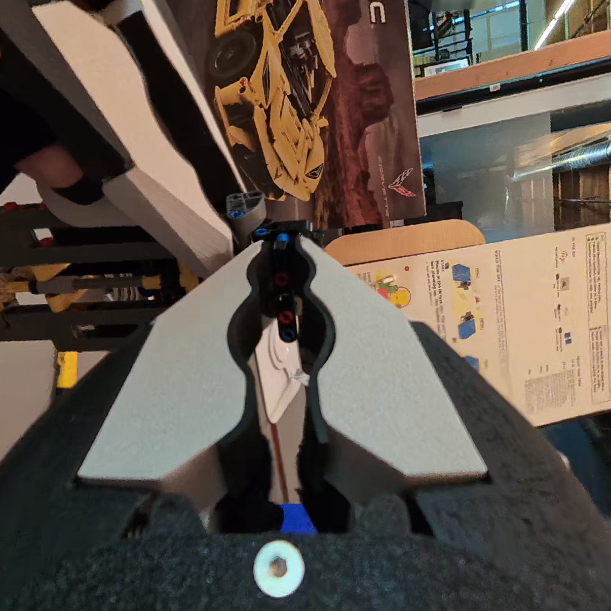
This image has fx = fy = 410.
Q: is the point at (447, 118) more distant from the lens than the point at (193, 476)
A: yes
Q: depth from camera for the point at (422, 393)
Reply in plain English.
A: Roughly 0.080 m from the viewpoint.
Q: which of the point at (580, 33) and the point at (389, 408) does the camera see from farther away
Reply in plain English.
A: That would be the point at (580, 33).
